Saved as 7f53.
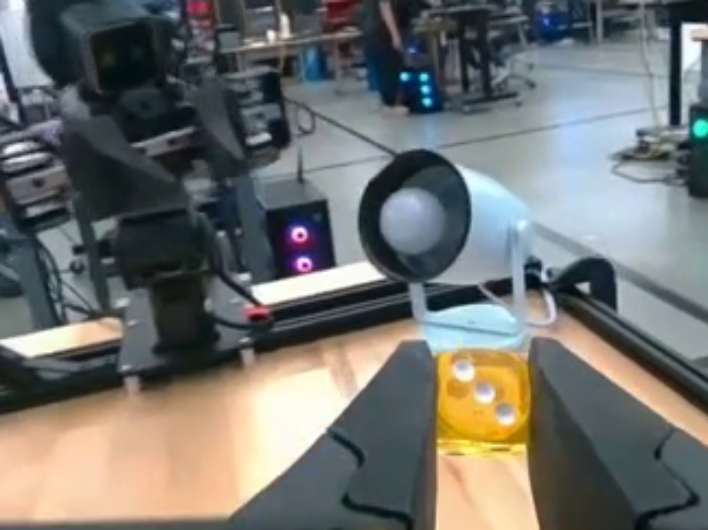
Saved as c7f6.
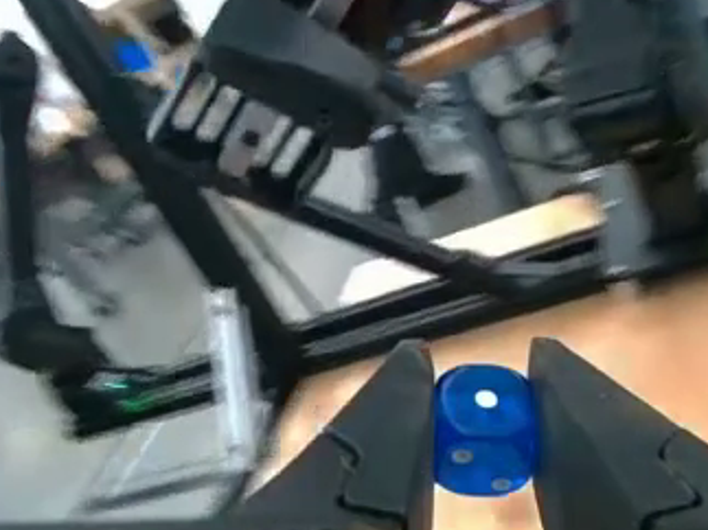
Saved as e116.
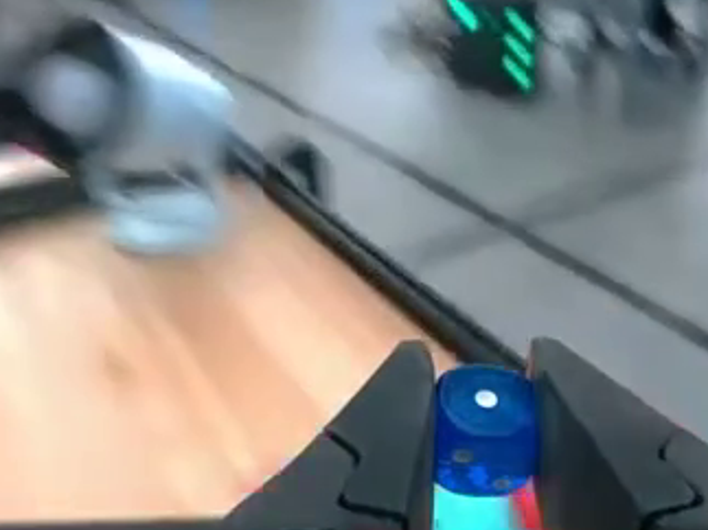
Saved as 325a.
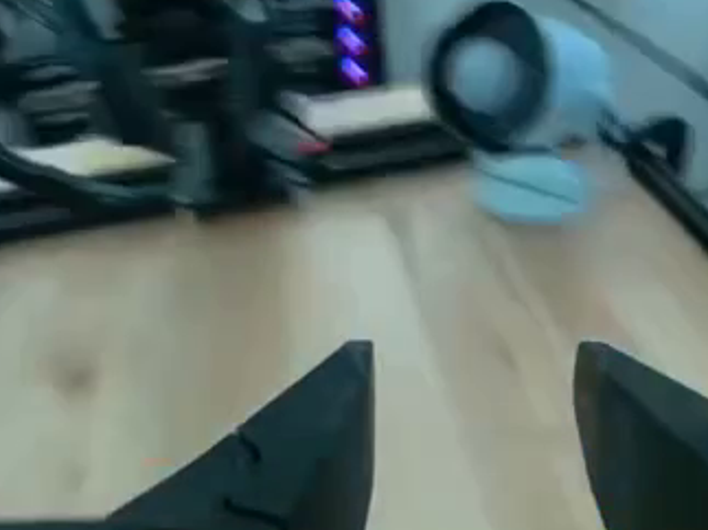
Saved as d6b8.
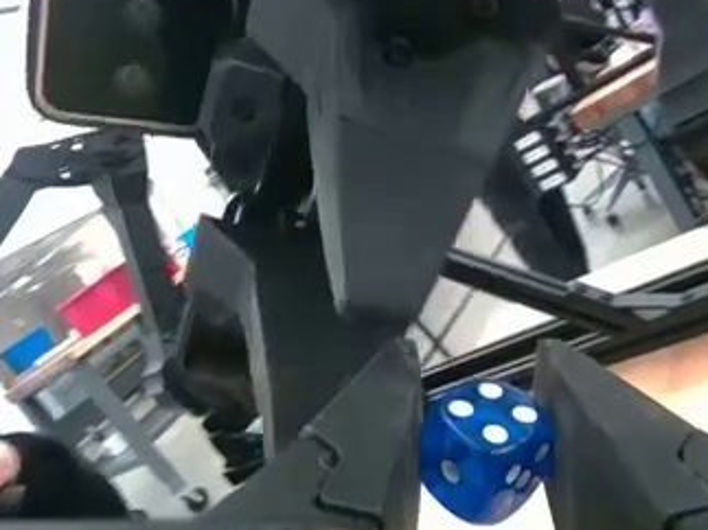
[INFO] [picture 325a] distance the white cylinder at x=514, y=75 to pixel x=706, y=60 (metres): 2.501
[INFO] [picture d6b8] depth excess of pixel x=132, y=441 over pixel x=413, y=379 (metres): 3.398
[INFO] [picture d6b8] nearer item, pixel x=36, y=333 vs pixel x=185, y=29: pixel x=185, y=29
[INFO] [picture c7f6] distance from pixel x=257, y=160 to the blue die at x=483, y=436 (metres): 0.173
